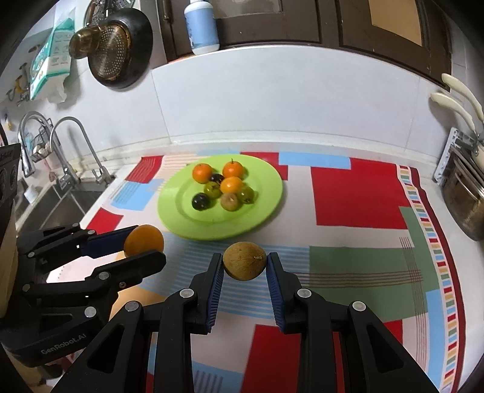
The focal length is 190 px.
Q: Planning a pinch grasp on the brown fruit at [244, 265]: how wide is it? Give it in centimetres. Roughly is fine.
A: 3
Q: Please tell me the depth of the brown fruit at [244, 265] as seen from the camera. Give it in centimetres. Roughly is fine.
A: 11
